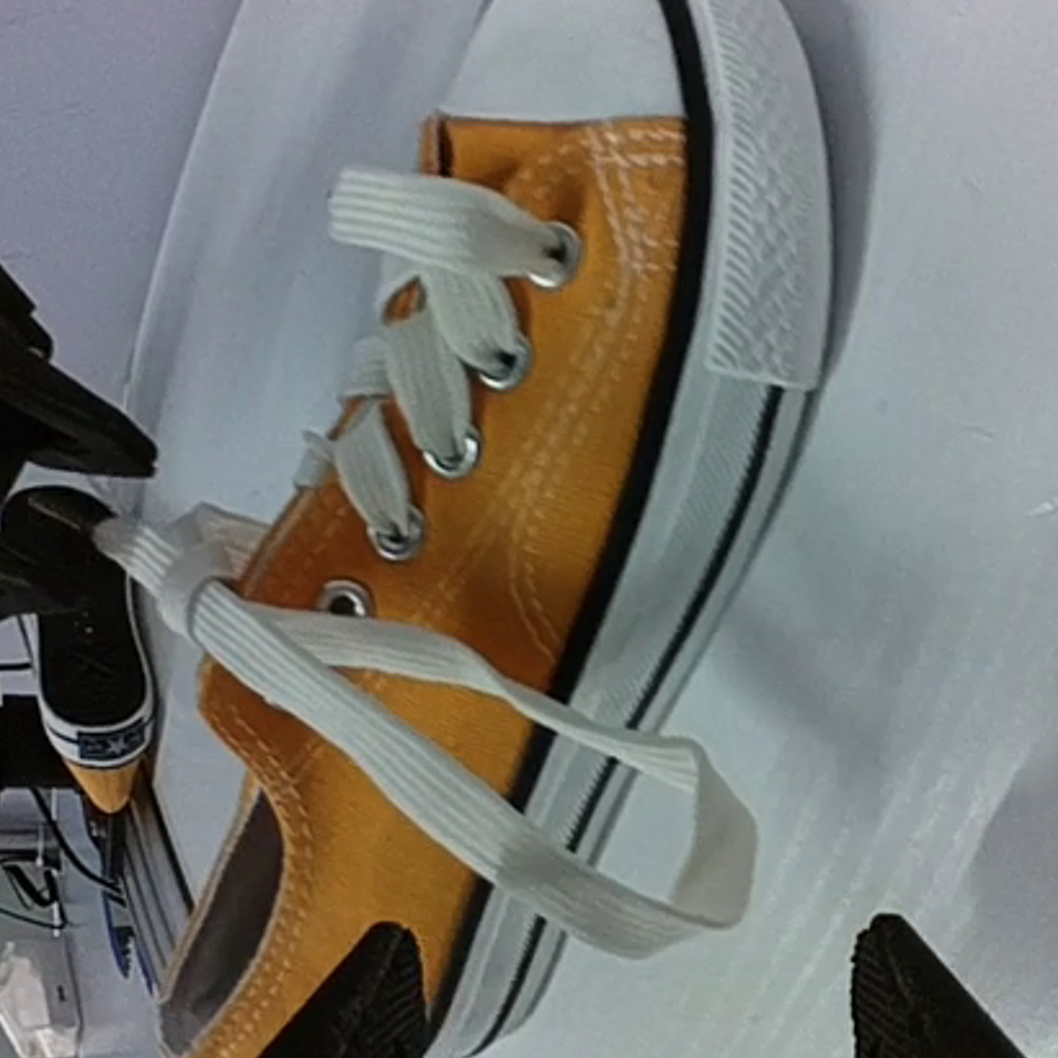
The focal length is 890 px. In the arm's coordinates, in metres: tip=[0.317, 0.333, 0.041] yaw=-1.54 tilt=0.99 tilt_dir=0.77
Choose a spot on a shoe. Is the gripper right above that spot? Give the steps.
Shoe: at (517, 532)
Where the gripper would land: (721, 936)
Offset right in the image ~ -0.035 m
Offset up in the image ~ 0.055 m
Image right, in the arm's axes = (cos(yaw), sin(yaw)) = (cos(-1.54), sin(-1.54)) = (0.031, -1.000)
Image up, in the arm's axes = (-sin(yaw), cos(yaw)) = (1.000, 0.031)
Move = offset right * image right + offset up * image up = -0.035 * (0.031, -1.000) + 0.055 * (1.000, 0.031) = (0.054, 0.037) m
Target = tip + move = (0.317, 0.333) + (0.054, 0.037) = (0.371, 0.370) m
Distance to move = sqrt(0.054**2 + 0.037**2) = 0.065 m
Lined up (within 0.02 m)? 0.065 >= 0.02, so no
